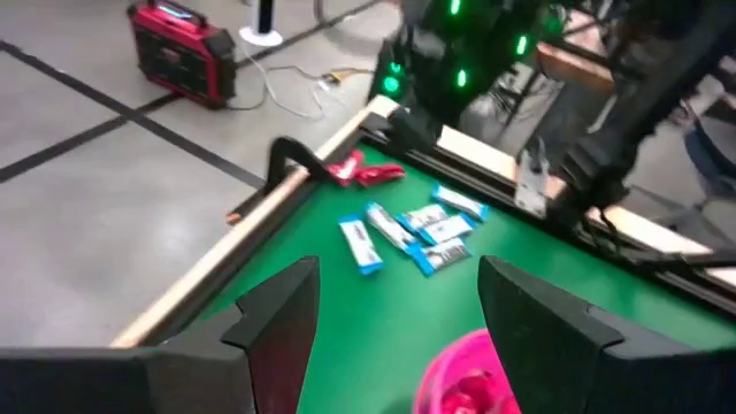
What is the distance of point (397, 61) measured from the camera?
39.6cm

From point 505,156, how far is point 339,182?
0.372 metres

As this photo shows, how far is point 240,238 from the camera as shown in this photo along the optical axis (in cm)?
43.9

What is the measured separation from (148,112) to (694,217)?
10.016 feet

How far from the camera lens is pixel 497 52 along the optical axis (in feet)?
1.151

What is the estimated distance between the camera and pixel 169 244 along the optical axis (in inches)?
54.91

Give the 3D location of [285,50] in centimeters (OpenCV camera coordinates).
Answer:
(-61.9, -117.4, 271.6)

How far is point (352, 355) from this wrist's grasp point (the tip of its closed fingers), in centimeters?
31.1

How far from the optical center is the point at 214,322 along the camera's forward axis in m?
0.066

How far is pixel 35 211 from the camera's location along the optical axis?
4.441 ft

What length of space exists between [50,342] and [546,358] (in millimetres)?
1440

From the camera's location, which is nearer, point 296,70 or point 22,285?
point 22,285

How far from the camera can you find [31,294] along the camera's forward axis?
115.4 centimetres

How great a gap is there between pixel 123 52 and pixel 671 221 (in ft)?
11.139

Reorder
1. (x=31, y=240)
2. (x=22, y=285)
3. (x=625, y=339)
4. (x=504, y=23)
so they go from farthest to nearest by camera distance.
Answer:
(x=31, y=240)
(x=22, y=285)
(x=504, y=23)
(x=625, y=339)

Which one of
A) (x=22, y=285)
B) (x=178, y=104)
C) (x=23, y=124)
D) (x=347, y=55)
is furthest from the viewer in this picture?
(x=347, y=55)

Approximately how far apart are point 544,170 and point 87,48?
2.581 meters

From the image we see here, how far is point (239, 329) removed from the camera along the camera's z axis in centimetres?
6.3

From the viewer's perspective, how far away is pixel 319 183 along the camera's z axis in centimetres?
54.5

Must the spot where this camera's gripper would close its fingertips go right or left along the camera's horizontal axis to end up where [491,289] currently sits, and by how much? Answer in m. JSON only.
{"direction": "right", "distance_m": 0.022}

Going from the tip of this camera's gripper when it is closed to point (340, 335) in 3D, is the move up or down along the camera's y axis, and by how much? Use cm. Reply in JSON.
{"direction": "down", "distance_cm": 11.5}

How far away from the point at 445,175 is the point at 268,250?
0.325 m

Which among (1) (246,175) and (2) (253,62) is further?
(2) (253,62)

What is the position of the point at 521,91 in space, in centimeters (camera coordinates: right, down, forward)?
(108.9, -85.8, 267.3)

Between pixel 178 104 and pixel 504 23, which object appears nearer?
pixel 504 23

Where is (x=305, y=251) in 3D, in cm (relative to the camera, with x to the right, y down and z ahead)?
(-8.1, 5.1, 46.5)

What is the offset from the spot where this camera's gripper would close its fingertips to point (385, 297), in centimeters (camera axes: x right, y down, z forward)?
(0.8, 8.5, 33.9)
